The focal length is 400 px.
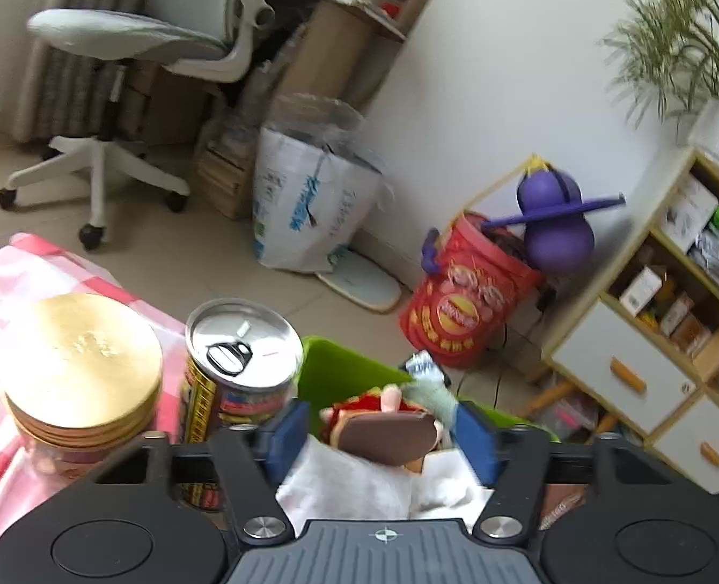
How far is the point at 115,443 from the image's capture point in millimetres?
132

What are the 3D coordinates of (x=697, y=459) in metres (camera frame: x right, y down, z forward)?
(0.880, 0.427, 0.699)

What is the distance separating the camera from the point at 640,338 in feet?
2.361

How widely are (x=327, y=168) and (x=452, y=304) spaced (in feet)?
1.429

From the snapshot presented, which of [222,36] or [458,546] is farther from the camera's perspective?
[222,36]

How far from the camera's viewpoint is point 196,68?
28.74 inches

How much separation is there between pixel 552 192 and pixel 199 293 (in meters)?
0.794

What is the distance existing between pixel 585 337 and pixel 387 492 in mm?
784

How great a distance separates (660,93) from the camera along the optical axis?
0.648 metres

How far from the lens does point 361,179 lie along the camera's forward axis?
0.945m

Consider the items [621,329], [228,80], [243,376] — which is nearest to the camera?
[243,376]

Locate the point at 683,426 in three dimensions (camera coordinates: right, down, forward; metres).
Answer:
(0.792, 0.318, 0.707)

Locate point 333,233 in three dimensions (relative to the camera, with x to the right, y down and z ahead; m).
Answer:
(-0.067, -0.151, 1.021)

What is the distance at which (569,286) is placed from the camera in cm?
95.1

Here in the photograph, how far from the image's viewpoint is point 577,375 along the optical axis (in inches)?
31.98

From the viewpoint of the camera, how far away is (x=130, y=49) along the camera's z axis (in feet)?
1.886

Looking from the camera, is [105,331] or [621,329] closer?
[105,331]

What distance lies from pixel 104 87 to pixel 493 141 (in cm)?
125.8

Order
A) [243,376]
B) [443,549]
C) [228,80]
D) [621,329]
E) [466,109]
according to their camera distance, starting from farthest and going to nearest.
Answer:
[466,109] → [228,80] → [621,329] → [243,376] → [443,549]

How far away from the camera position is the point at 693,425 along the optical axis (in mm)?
692

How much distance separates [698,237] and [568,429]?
58.8cm

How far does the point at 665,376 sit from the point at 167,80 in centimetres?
174.9
